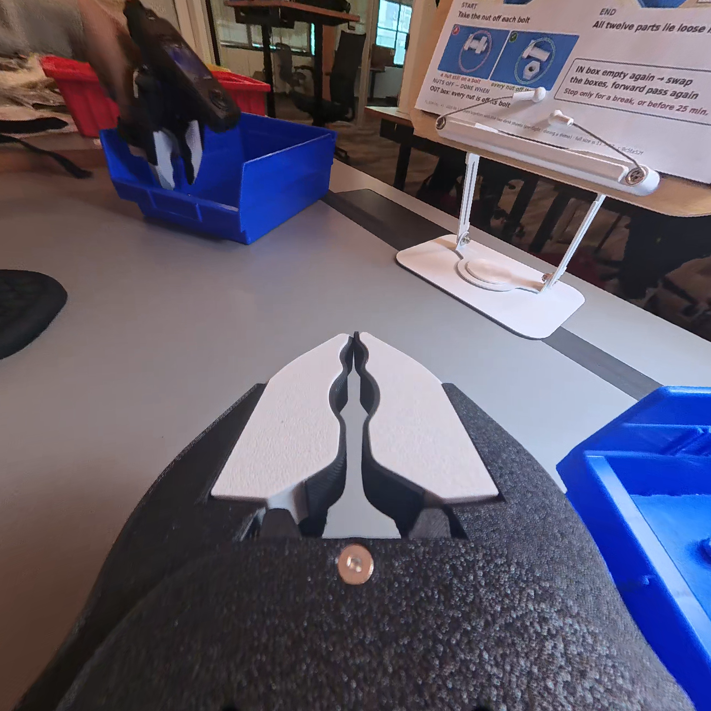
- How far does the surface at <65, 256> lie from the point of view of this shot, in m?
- around 0.353 metres
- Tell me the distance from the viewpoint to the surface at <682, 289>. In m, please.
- around 1.839 metres
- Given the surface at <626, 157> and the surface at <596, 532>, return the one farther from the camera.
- the surface at <626, 157>
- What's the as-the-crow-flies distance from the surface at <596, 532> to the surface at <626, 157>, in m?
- around 0.268 metres
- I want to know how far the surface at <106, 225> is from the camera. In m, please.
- around 0.414 metres
